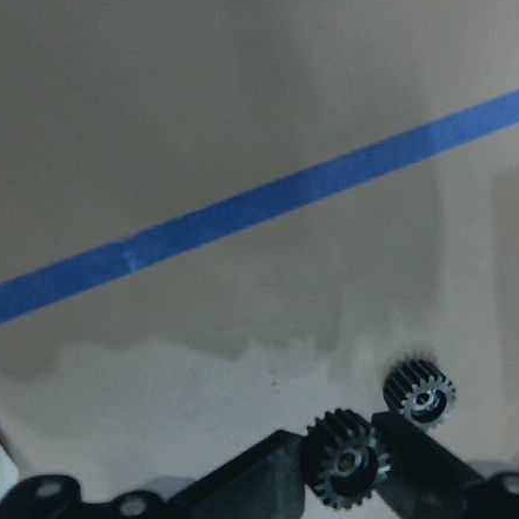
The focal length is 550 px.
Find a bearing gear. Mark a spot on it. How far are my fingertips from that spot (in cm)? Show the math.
Where the fingertips would meet: pixel (335, 434), depth: about 16.0 cm
Bearing gear: pixel (419, 392), depth: about 17.5 cm
Forward = object depth - fingertip depth = 17.5 - 16.0 = 1.5 cm
Right of the fingertips: about 2.8 cm
Down from the fingertips: about -0.8 cm
Total distance = sqrt(forward^2 + right^2 + down^2) = sqrt(1.5^2 + 2.8^2 + (-0.8)^2) = 3.3 cm
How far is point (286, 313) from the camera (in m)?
0.162
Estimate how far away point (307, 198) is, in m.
0.153
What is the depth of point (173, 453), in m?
0.165
